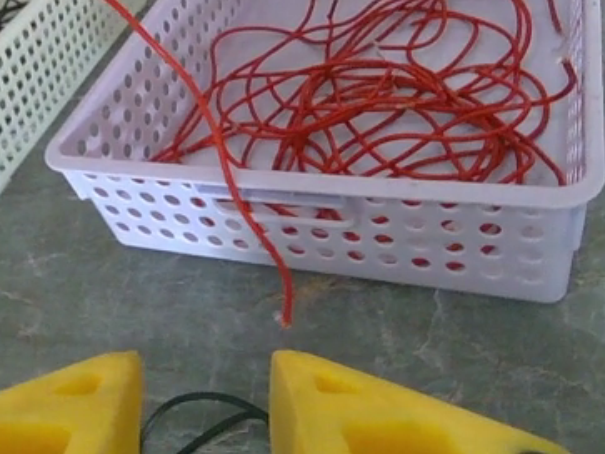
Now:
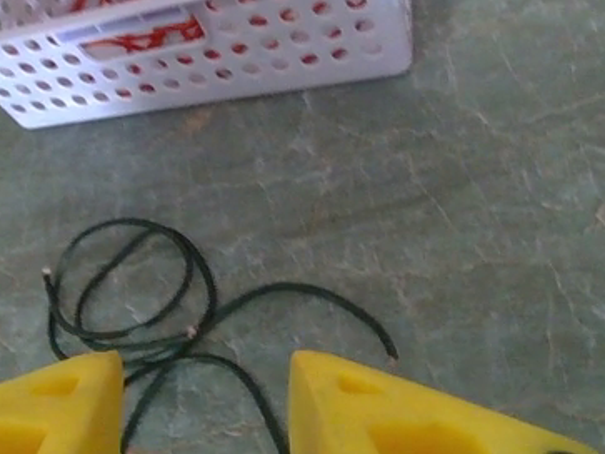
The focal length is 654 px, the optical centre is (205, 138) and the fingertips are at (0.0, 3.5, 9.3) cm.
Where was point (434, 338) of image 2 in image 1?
out of view
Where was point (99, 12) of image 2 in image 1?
[248, 177]
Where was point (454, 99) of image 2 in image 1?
out of view
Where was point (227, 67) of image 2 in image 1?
[362, 251]
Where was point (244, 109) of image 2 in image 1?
[366, 291]
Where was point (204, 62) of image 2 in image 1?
[339, 240]
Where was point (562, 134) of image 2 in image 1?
out of view
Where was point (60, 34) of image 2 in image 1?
[199, 184]
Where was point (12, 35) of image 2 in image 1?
[146, 172]
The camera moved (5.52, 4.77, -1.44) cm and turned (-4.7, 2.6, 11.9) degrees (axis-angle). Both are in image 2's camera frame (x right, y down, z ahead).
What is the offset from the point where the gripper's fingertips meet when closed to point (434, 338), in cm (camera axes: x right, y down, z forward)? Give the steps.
Match in image 1: out of view, so can't triangulate
Depth by eye ≈ 23.0 cm
Right of the camera = (x - centre x) * depth / focal length = (434 - 205) * 23.0 / 654 = 8.1 cm
Down from the camera = (y - centre y) * depth / focal length = (338 - 138) * 23.0 / 654 = 7.0 cm
Offset = (right, down, depth) - fingertips = (8.1, 7.0, 23.0) - (0.0, 3.5, 9.3) = (8.1, 3.5, 13.7) cm
Between the fingers? no
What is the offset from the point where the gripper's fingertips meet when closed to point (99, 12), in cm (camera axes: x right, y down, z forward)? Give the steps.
Match in image 1: (248, 177)
Lens distortion: small
With the camera's turn undone = (248, 177) rotated by (4.7, -2.6, -11.9) degrees = (220, 117)
Shift in x = 220 - 99 = 121 px
Pixels from centre = 220 - 205 = 15 px
Depth = (focal length * move right - pixels from centre * move ahead) / shift = (654 * 5.52 - 15 * (-1.44)) / 121 = (3610.08 - (-21.6)) / 121 = 3631.68 / 121 = 30.0 cm
Right of the camera = (x - centre x) * depth / focal length = (99 - 205) * 30.0 / 654 = -4.9 cm
Down from the camera = (y - centre y) * depth / focal length = (12 - 138) * 30.0 / 654 = -5.8 cm
Offset = (right, down, depth) - fingertips = (-4.9, -5.8, 30.0) - (0.0, 3.5, 9.3) = (-4.9, -9.3, 20.7) cm
Between the fingers? no
